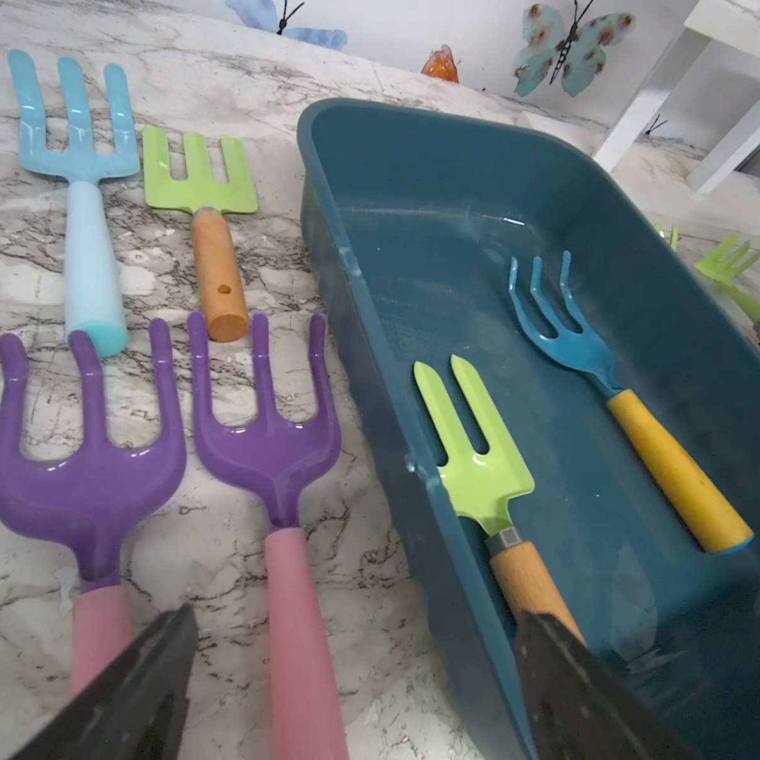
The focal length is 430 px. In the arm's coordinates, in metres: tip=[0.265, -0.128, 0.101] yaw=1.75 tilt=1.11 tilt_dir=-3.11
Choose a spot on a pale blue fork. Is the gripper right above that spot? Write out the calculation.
Pale blue fork: pixel (92, 275)
Going straight down, the gripper lands at: (296, 660)
Offset right in the picture ≈ -0.112 m
Offset up in the picture ≈ 0.143 m
Picture right, in the arm's axes = (cos(yaw), sin(yaw)) = (cos(1.75), sin(1.75)) = (-0.178, 0.984)
Picture up, in the arm's axes = (-sin(yaw), cos(yaw)) = (-0.984, -0.178)
Move = offset right × picture right + offset up × picture up = -0.112 × (-0.178, 0.984) + 0.143 × (-0.984, -0.178) = (-0.121, -0.136) m
New position = tip + move = (0.265, -0.128) + (-0.121, -0.136) = (0.144, -0.264) m
Length of the move = √((-0.121)² + (-0.136)²) = 0.182 m
Lined up (within 0.02 m)? 0.182 ≥ 0.02, so no
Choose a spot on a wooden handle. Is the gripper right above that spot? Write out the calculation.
Wooden handle: pixel (223, 302)
Going straight down, the gripper lands at: (296, 660)
Offset right in the picture ≈ -0.051 m
Offset up in the picture ≈ 0.142 m
Picture right, in the arm's axes = (cos(yaw), sin(yaw)) = (cos(1.75), sin(1.75)) = (-0.178, 0.984)
Picture up, in the arm's axes = (-sin(yaw), cos(yaw)) = (-0.984, -0.178)
Move = offset right × picture right + offset up × picture up = -0.051 × (-0.178, 0.984) + 0.142 × (-0.984, -0.178) = (-0.131, -0.075) m
New position = tip + move = (0.265, -0.128) + (-0.131, -0.075) = (0.134, -0.203) m
Length of the move = √((-0.131)² + (-0.075)²) = 0.151 m
Lined up (within 0.02 m)? 0.151 ≥ 0.02, so no
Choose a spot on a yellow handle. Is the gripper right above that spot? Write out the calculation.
Yellow handle: pixel (717, 526)
Going straight down, the gripper lands at: (296, 660)
Offset right in the picture ≈ 0.226 m
Offset up in the picture ≈ 0.064 m
Picture right, in the arm's axes = (cos(yaw), sin(yaw)) = (cos(1.75), sin(1.75)) = (-0.178, 0.984)
Picture up, in the arm's axes = (-sin(yaw), cos(yaw)) = (-0.984, -0.178)
Move = offset right × picture right + offset up × picture up = 0.226 × (-0.178, 0.984) + 0.064 × (-0.984, -0.178) = (-0.103, 0.211) m
New position = tip + move = (0.265, -0.128) + (-0.103, 0.211) = (0.162, 0.083) m
Length of the move = √((-0.103)² + 0.211²) = 0.235 m
Lined up (within 0.02 m)? 0.235 ≥ 0.02, so no
